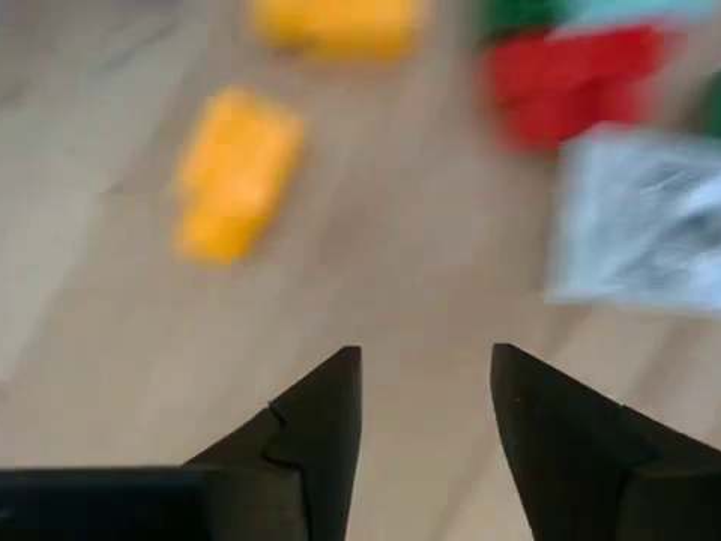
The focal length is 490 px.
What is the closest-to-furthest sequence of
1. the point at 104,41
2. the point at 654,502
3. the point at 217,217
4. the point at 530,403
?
the point at 654,502 < the point at 530,403 < the point at 217,217 < the point at 104,41

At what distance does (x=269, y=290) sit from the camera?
20.0cm

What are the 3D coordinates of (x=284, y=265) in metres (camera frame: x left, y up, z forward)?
(0.031, 0.002, 0.199)

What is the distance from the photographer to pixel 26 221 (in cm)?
19.2

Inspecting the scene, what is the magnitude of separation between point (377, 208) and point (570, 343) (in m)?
0.103

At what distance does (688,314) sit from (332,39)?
0.192 m

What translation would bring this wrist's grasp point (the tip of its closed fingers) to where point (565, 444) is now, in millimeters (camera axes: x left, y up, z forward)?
(-16, -5, -39)

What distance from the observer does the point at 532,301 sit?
207mm

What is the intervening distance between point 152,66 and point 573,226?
0.571 feet

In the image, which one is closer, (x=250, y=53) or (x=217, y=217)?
(x=217, y=217)

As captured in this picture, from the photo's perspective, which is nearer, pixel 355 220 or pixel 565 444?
pixel 565 444

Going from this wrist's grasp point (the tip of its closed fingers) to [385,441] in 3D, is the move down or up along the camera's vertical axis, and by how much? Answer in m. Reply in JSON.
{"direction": "down", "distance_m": 0.053}

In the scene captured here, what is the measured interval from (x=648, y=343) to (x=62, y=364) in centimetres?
24.8

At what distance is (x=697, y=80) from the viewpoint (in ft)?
0.668

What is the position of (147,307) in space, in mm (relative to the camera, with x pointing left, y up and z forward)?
(85, -15, 198)

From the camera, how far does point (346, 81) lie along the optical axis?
0.640 feet

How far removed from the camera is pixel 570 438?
68 mm

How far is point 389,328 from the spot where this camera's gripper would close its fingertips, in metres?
0.095

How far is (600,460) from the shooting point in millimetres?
60

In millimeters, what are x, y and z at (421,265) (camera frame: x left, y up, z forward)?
(-26, 2, 203)

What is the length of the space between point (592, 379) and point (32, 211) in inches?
9.52

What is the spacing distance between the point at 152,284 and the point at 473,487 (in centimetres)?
16.2

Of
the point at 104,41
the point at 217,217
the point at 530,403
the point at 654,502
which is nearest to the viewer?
the point at 654,502

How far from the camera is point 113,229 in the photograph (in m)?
0.194

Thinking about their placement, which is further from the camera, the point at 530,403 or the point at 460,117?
the point at 460,117

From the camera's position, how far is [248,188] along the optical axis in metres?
0.167

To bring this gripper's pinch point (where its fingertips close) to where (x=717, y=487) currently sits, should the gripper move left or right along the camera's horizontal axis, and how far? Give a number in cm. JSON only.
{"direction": "right", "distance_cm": 1.7}
